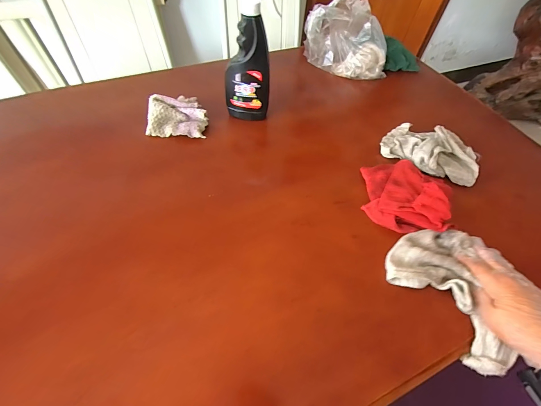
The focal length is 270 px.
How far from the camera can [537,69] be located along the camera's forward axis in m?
1.569

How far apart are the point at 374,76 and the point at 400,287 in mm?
556

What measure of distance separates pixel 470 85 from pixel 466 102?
1469mm

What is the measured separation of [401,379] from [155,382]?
29.4 centimetres

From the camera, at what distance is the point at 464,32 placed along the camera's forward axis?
169.5cm

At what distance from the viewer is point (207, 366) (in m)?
0.329

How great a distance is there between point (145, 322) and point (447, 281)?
41.5 centimetres

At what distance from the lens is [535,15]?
1.468 meters

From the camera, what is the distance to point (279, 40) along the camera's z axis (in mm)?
1172

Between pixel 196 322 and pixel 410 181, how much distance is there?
416 mm

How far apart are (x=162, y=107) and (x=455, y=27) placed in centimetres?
196.3

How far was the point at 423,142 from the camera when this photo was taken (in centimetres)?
51.4

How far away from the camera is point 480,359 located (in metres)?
0.335

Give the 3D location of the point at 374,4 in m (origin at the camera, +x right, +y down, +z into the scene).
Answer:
(0.592, -1.131, 1.530)

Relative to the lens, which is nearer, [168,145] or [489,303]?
[489,303]

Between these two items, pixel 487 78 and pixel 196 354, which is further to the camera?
pixel 487 78

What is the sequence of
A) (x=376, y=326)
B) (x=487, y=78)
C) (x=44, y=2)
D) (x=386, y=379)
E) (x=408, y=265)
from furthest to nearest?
(x=487, y=78), (x=44, y=2), (x=408, y=265), (x=376, y=326), (x=386, y=379)

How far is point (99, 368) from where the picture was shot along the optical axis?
317 millimetres

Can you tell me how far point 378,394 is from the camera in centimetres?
31.6

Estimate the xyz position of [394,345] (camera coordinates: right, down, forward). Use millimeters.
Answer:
(159, 183, 344)

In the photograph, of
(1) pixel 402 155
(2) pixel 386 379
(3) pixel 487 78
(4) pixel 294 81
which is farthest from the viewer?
(3) pixel 487 78

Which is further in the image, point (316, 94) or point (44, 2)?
point (44, 2)

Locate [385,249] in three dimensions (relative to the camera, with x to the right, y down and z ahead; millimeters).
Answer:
(180, 72, 419)
